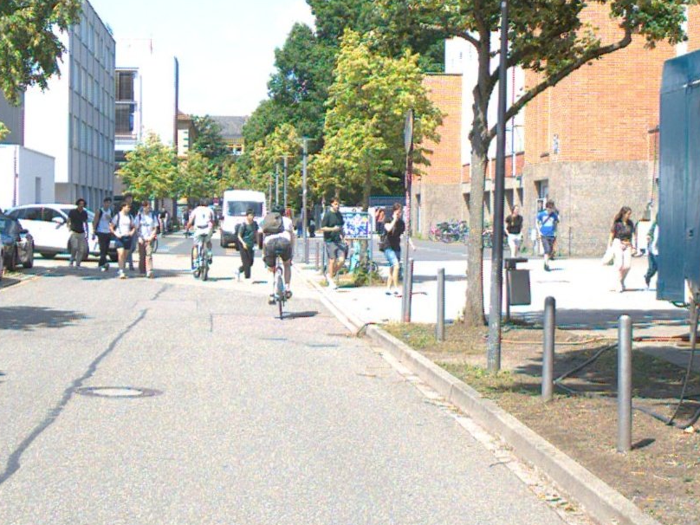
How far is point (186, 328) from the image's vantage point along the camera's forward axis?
63.8 feet

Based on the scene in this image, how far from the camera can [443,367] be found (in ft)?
44.0

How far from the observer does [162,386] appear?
12676 millimetres

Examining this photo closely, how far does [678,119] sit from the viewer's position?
15478 mm

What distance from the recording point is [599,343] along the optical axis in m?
15.4

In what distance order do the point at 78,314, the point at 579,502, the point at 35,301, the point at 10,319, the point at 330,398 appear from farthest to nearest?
the point at 35,301, the point at 78,314, the point at 10,319, the point at 330,398, the point at 579,502

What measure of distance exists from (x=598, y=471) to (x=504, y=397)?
3.00 metres

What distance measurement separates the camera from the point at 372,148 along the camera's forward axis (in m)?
31.9

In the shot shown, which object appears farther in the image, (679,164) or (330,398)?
(679,164)

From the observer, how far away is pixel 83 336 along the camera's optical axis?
58.2ft

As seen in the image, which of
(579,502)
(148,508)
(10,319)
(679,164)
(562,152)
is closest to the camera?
(148,508)

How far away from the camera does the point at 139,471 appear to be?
836cm

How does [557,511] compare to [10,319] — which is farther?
[10,319]

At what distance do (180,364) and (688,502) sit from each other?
8071 millimetres

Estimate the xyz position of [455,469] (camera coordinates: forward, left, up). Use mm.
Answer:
(8727, -644, -1216)

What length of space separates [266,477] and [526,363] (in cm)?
597

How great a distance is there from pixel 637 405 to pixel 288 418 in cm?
256

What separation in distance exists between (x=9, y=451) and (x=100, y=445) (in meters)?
0.60

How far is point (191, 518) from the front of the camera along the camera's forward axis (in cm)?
730

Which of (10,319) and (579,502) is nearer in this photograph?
(579,502)

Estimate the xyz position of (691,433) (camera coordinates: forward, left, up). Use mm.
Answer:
(9040, -2159, -1031)

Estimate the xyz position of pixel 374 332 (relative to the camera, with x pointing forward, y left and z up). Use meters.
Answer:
(19.06, -0.33, -0.90)

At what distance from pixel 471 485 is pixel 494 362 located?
15.5 ft
